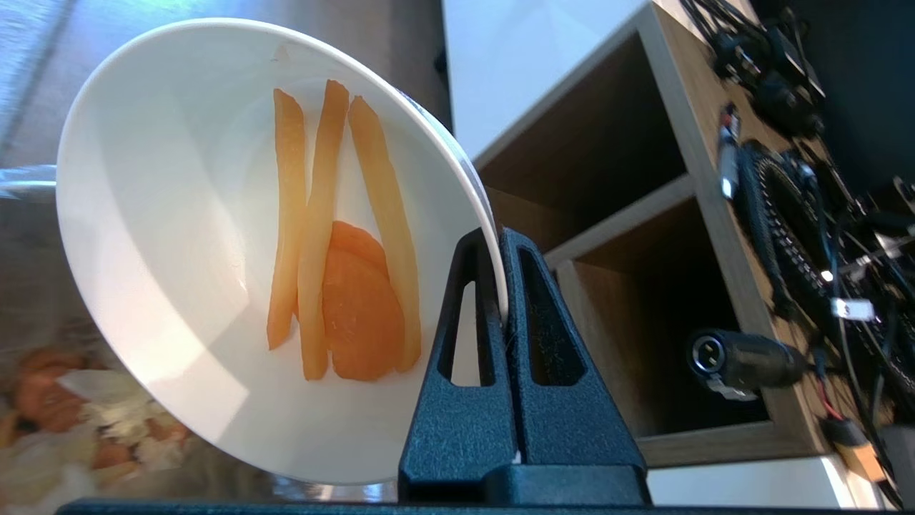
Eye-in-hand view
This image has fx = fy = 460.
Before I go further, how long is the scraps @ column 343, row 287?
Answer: around 5.2 centimeters
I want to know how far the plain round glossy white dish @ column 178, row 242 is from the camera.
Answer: around 14.0 centimeters
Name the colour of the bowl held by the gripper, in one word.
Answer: White
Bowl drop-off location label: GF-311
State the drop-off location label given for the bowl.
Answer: The bowl's drop-off location label is GF-311.
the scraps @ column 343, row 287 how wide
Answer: around 2.4 centimeters
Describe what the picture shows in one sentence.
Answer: A dark gripper holds the rim of a white bowl containing orange and yellowish food pieces, with a clear container of scraps below and a wooden shelf cluttered with cables and gear to the right.
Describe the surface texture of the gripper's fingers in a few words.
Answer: Matte and finely speckled
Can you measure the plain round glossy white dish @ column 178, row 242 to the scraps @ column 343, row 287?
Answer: around 5.2 centimeters
